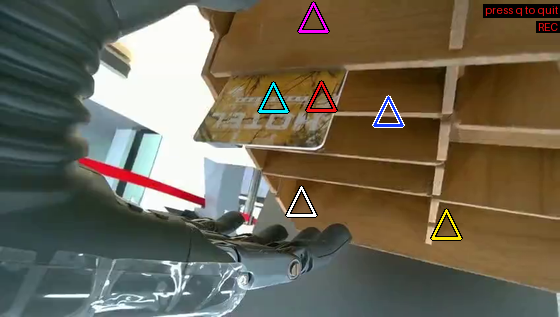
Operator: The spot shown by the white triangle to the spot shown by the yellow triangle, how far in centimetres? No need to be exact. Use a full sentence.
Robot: Going straight from the spot shown by the white triangle to the spot shown by the yellow triangle covers 10 cm.
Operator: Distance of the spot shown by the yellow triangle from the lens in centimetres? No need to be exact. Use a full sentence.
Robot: The range from the camera to the spot shown by the yellow triangle is 18 cm.
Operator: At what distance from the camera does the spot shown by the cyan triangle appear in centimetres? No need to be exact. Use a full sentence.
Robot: Along the camera's viewing axis, the spot shown by the cyan triangle is 11 cm out.
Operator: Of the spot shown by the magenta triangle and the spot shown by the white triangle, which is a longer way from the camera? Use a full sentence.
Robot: For the spot shown by the magenta triangle versus the spot shown by the white triangle, the deeper object is the spot shown by the white triangle.
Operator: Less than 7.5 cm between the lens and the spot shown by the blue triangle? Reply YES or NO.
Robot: NO.
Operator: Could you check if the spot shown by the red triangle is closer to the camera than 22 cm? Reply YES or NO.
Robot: YES.
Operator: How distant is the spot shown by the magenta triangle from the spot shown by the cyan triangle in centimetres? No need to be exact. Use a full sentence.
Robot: The distance separating the spot shown by the cyan triangle and the spot shown by the magenta triangle is roughly 4 cm.
